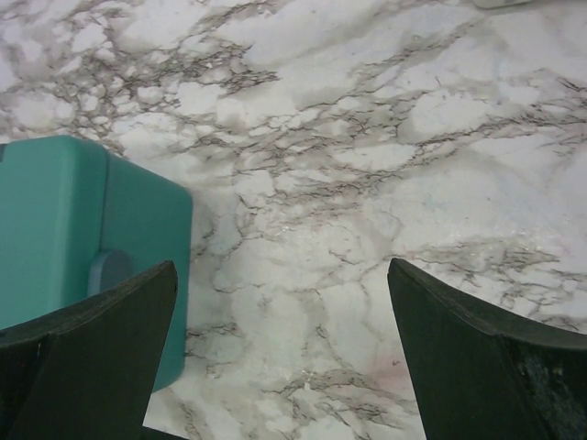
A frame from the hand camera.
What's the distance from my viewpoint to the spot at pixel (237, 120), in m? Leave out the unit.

0.391

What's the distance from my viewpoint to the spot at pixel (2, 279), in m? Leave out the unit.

0.246

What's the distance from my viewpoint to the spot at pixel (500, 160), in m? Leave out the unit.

0.309

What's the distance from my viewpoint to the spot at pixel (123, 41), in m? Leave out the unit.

0.460

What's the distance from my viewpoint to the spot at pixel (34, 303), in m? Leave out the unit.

0.235

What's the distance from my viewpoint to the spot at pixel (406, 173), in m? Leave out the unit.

0.330

